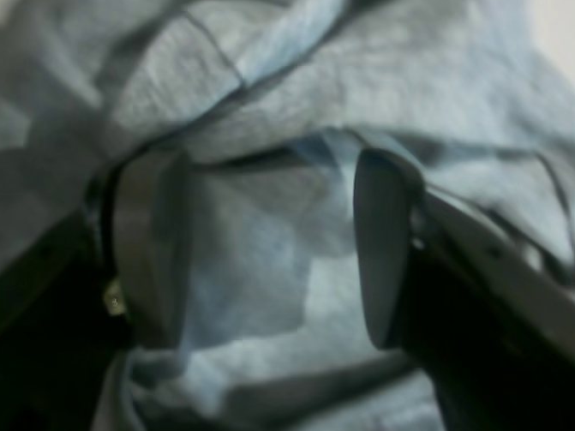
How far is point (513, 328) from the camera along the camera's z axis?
0.060 m

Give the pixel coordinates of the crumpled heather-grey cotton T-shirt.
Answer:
(298,82)

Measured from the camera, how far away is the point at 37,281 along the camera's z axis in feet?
0.232

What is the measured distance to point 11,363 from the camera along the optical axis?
0.206ft

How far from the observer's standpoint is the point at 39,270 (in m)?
0.074

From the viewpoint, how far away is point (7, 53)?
0.376 ft

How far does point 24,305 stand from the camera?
66 millimetres

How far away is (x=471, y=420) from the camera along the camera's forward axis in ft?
0.241
